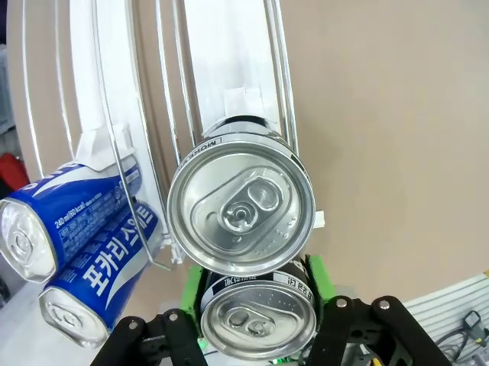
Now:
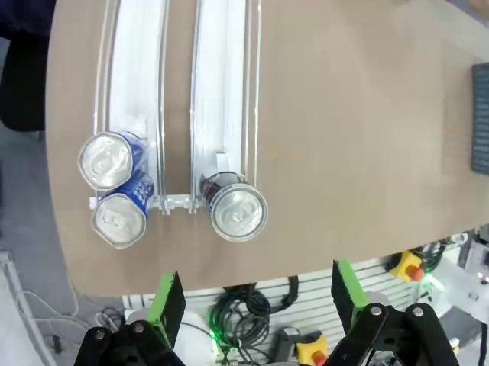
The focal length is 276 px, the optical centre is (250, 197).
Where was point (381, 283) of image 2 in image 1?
[474, 281]
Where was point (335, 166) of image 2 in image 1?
[432, 156]
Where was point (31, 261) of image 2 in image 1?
hidden
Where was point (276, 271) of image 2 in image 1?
hidden
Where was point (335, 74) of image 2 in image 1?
[416, 10]
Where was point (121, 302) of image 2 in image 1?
hidden
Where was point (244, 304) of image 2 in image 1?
hidden
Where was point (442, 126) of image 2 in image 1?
out of view
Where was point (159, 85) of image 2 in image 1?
[137, 69]
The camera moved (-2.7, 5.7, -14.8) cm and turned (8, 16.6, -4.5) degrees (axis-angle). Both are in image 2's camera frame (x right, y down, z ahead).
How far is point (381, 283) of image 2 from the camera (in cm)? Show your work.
In image 1: (474, 281)
Lens distortion: too large to triangulate
Estimated depth ≈ 72.1 cm
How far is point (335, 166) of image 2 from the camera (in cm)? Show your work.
In image 1: (432, 156)
Lens distortion: too large to triangulate
Estimated depth ≈ 43.4 cm
